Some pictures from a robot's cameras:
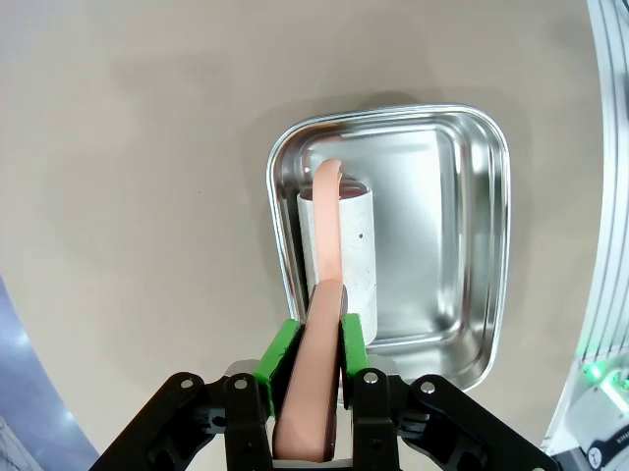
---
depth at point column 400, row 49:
200 millimetres
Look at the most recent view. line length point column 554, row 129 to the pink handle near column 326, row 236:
185 millimetres
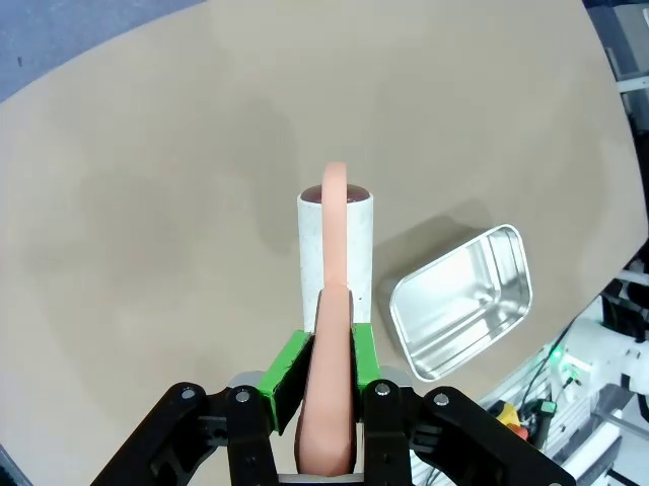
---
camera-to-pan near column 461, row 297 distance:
437 millimetres
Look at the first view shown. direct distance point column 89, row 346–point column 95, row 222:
143 millimetres
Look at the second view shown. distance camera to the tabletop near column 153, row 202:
331 millimetres
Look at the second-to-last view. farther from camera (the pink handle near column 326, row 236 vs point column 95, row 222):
point column 95, row 222
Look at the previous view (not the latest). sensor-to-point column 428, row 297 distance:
255 millimetres
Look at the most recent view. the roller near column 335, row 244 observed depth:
173 millimetres
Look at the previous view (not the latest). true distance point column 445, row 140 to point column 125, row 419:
430 millimetres
